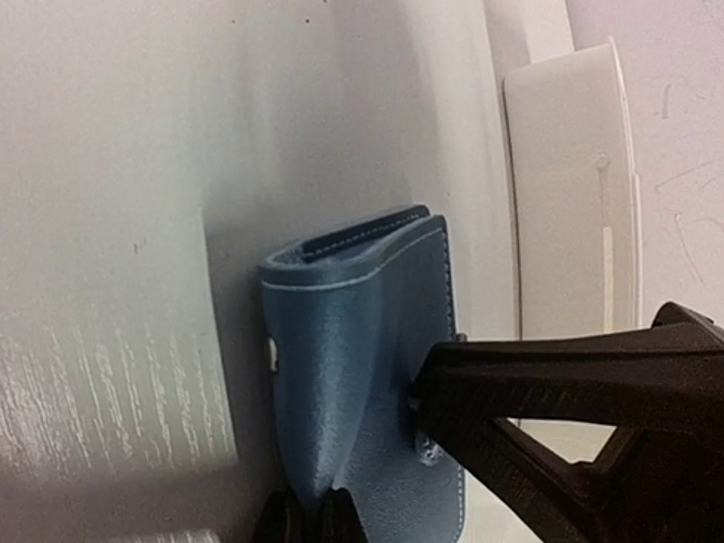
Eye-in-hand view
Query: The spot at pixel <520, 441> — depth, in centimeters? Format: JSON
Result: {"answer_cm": 10.9}
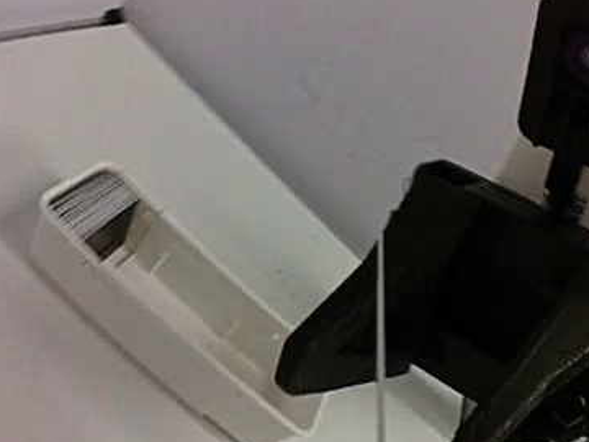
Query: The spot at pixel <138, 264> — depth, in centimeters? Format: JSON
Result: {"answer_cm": 48.7}
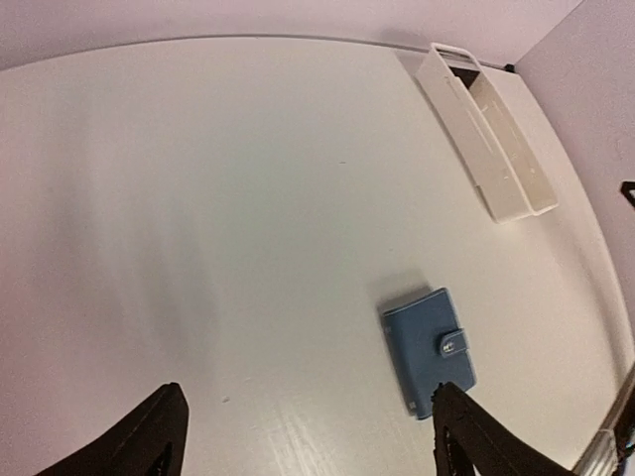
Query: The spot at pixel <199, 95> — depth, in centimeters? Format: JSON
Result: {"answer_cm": 31.3}
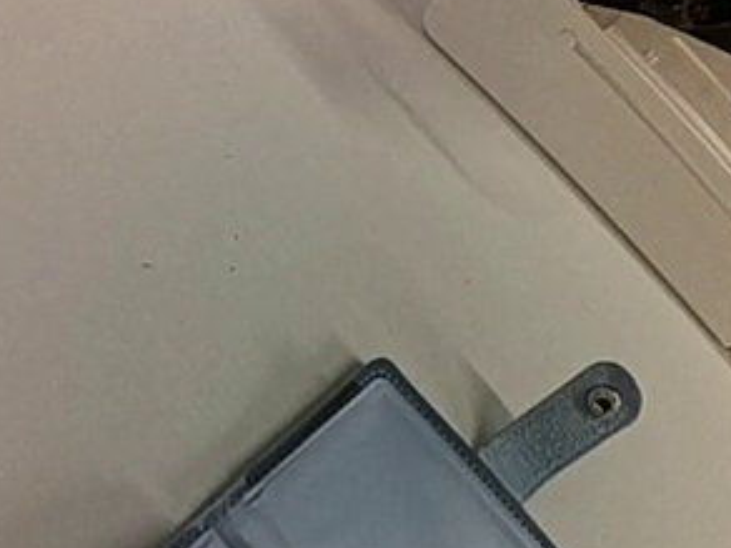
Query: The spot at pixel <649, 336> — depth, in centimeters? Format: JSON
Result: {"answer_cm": 32.3}
